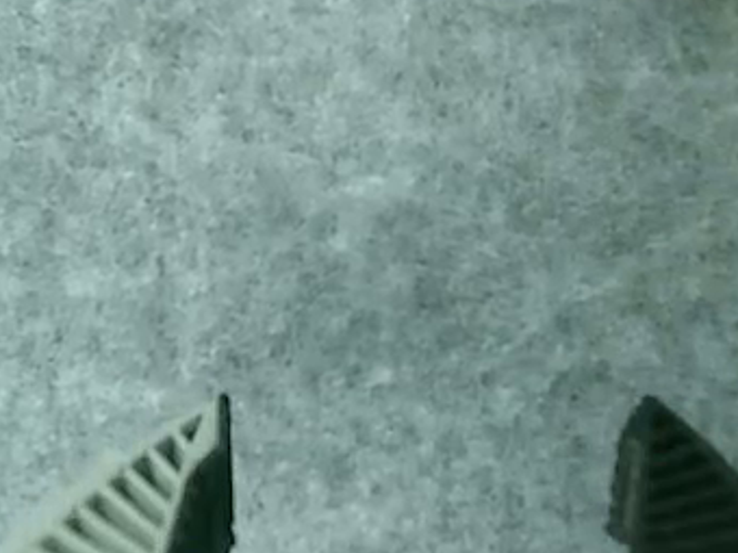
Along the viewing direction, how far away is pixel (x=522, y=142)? 160mm
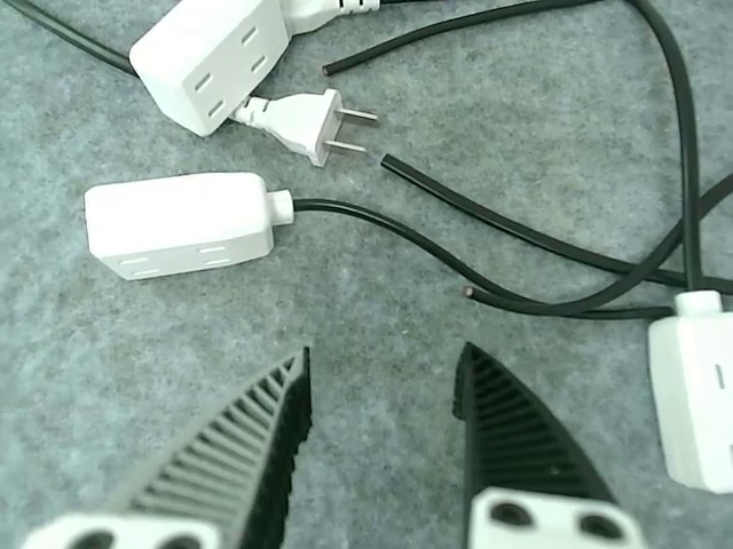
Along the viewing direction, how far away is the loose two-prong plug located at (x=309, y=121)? 173mm
